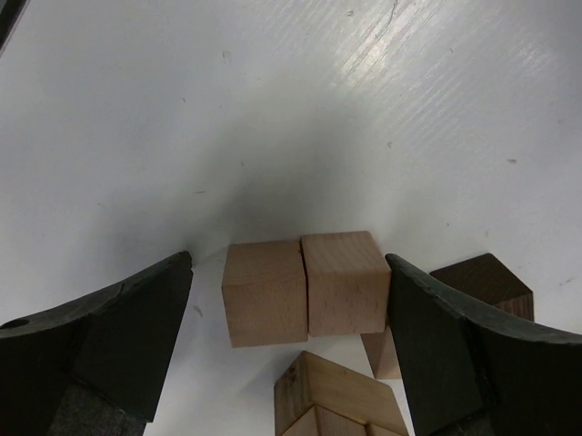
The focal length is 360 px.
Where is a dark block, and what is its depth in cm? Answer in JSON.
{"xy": [482, 276], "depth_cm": 15.3}
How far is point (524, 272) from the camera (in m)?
0.17
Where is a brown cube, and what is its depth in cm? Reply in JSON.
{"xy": [264, 279], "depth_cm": 12.6}
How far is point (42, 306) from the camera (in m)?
0.16
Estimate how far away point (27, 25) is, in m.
0.11
